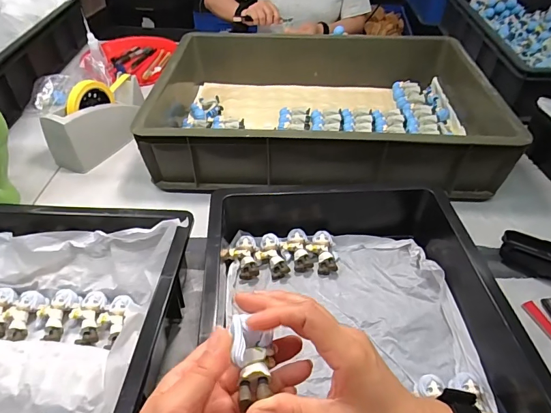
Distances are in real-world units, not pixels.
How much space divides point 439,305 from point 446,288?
2.3cm

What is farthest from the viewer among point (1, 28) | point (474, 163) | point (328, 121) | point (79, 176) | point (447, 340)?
point (1, 28)

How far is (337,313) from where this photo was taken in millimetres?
471

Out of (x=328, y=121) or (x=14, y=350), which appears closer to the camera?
(x=14, y=350)

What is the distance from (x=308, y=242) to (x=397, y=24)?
5.865 ft

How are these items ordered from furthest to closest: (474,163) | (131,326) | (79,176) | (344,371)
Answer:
(79,176) > (474,163) > (131,326) > (344,371)

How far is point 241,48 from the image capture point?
33.43 inches

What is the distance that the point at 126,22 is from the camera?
2.104 m

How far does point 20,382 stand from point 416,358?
0.415m

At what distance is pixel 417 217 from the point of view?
550mm

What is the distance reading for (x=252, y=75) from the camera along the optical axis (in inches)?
34.60

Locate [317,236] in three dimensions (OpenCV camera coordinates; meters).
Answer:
(0.059, 0.043, 0.539)

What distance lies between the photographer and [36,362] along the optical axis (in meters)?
0.392

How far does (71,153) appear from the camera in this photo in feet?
2.142

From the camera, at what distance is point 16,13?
0.889m

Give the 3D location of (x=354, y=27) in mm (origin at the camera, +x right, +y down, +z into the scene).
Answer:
(238, -540, 1159)

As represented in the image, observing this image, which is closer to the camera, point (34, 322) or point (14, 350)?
point (14, 350)

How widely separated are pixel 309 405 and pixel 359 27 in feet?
3.820

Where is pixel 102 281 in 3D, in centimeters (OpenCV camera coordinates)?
(-21.2, 9.3, 47.2)

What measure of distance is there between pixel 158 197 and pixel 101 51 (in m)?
0.545

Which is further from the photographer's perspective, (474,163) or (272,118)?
(272,118)

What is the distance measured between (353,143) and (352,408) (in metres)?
0.443

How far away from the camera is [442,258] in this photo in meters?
0.517
